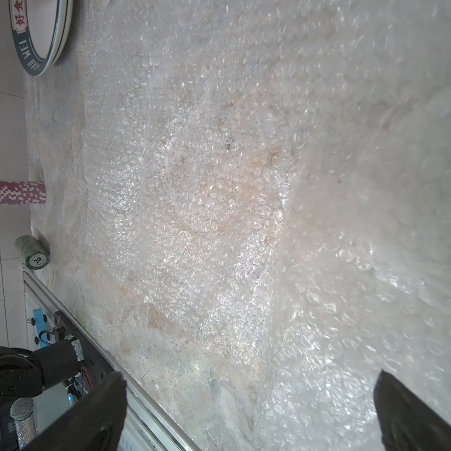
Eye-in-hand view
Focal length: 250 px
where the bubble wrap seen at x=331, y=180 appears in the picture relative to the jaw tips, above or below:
above
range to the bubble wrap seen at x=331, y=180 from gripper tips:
12.8 centimeters
